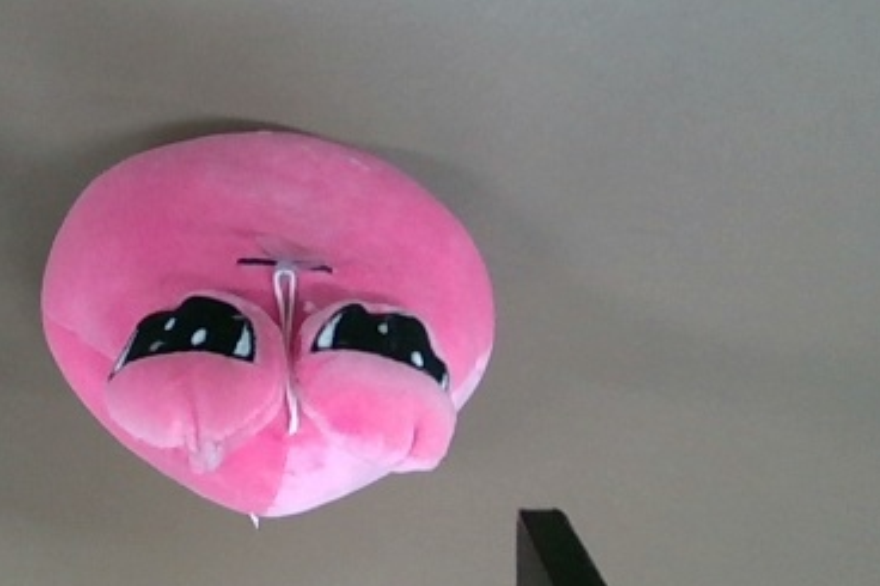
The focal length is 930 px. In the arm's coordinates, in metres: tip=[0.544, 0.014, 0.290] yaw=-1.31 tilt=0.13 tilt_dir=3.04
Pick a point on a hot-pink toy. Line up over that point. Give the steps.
Hot-pink toy: pixel (266, 307)
Where the gripper would land: (293, 245)
Offset right in the picture ~ -0.008 m
Offset up in the picture ~ -0.015 m
Picture right, in the arm's axes = (cos(yaw), sin(yaw)) = (cos(-1.31), sin(-1.31)) = (0.258, -0.966)
Picture up, in the arm's axes = (-sin(yaw), cos(yaw)) = (0.966, 0.258)
Move = offset right * picture right + offset up * picture up = -0.008 * (0.258, -0.966) + (-0.015) * (0.966, 0.258) = (-0.017, 0.004) m
Goal = tip + move = (0.544, 0.014) + (-0.017, 0.004) = (0.527, 0.018) m
Distance to move = sqrt((-0.017)**2 + 0.004**2) = 0.017 m
Lined up before moving (within 0.02 m)? 0.017 < 0.02, so yes
